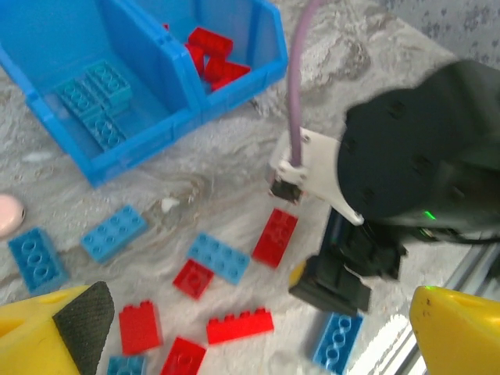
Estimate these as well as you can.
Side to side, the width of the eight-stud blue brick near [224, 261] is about 0.031 m.
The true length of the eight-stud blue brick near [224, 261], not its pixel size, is 0.063 m.
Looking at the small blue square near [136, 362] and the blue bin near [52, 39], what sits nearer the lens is the small blue square.
